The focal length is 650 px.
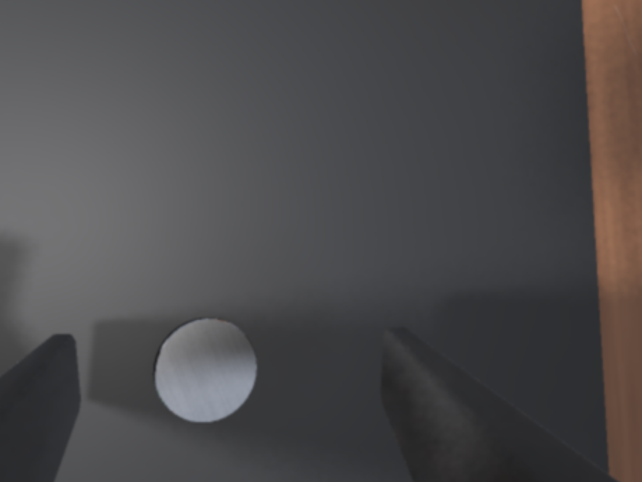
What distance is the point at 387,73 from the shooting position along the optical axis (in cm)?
14.4

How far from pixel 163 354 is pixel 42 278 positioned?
0.028 meters

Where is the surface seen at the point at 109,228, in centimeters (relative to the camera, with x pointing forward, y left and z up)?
(12.1, 4.1, 0.2)

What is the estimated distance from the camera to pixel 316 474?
14.3 centimetres

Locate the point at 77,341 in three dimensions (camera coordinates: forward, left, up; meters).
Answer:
(0.120, 0.047, -0.019)

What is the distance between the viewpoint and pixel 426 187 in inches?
5.90

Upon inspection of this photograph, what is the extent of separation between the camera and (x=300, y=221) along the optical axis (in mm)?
138

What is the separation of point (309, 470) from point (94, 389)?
0.168ft

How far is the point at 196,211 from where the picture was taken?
0.128 meters

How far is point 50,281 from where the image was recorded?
11.7cm

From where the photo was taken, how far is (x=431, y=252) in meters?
0.152

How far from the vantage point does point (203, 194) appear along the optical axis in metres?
0.128

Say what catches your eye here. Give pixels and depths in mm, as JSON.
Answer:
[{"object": "coin", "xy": [204, 369], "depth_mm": 129}]
